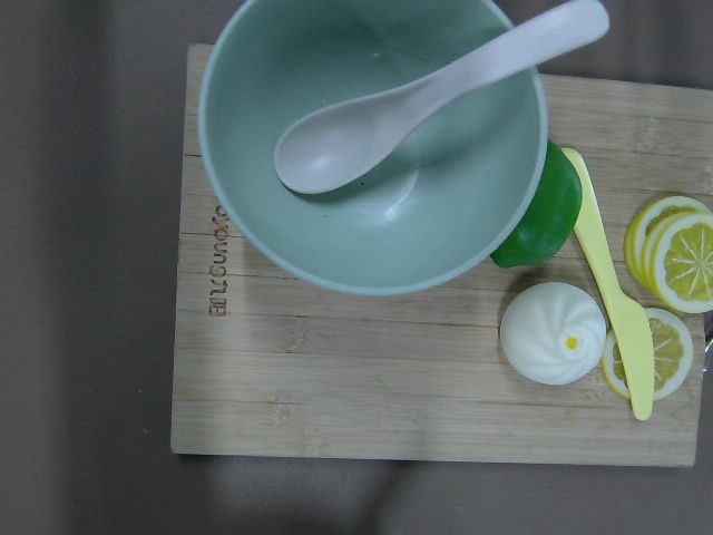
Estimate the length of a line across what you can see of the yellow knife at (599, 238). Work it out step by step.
Actual size ≈ 16.5 cm
Edge pixels: (570, 148), (652, 402)
Apparent size = √((652 - 570)² + (402 - 148)²) = 267 px
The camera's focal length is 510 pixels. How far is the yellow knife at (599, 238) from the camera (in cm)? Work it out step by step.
Distance = focal length · actual size / apparent size = 510 · 16.5 / 267 = 31.5 cm
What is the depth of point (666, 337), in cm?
31.9
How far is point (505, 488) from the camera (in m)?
0.33
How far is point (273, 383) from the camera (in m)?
0.30
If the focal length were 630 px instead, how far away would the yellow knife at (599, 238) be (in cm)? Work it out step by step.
Distance = focal length · actual size / apparent size = 630 · 16.5 / 267 = 38.9 cm
